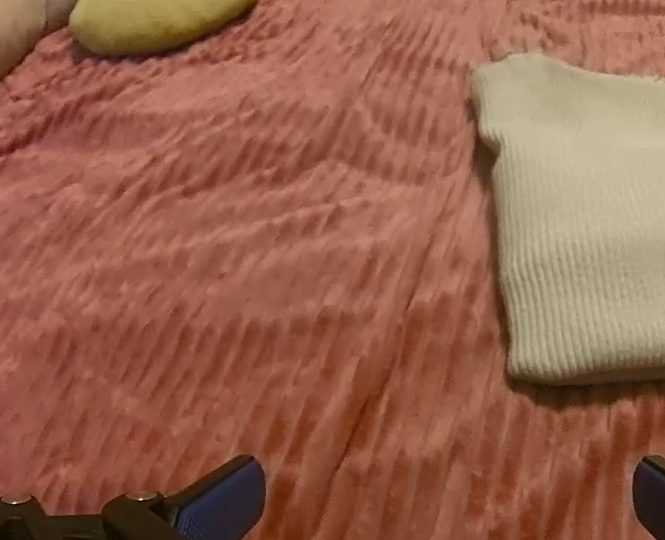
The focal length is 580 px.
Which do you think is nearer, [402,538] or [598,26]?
[402,538]

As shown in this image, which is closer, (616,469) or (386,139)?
(616,469)

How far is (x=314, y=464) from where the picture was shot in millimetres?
262

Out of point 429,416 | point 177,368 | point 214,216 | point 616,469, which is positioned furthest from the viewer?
point 214,216

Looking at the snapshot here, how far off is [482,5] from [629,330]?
18.49 inches

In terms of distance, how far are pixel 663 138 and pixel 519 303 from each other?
196mm

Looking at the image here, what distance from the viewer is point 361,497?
0.249m

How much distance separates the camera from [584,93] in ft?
1.259

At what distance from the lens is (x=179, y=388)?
0.999ft

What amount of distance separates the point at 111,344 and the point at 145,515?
26.0cm

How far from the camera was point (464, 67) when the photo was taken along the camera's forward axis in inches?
19.17

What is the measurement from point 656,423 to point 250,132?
357 mm

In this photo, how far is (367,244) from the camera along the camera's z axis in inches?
13.72

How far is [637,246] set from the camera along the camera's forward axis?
0.258 meters

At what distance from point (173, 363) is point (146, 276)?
0.251 ft

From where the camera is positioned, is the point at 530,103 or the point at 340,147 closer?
the point at 530,103

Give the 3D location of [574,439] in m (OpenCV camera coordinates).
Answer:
(0.110, 0.078, 0.241)

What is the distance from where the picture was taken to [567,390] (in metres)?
0.258

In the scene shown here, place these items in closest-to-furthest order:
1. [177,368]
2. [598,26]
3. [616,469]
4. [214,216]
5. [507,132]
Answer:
[616,469] → [177,368] → [507,132] → [214,216] → [598,26]

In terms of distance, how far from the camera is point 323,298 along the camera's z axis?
0.328m

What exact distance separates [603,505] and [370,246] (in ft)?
0.649

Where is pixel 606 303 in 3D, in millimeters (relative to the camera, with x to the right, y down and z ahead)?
(129, 15, 252)

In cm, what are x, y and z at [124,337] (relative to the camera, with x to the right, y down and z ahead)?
(-12.7, 3.7, 33.2)
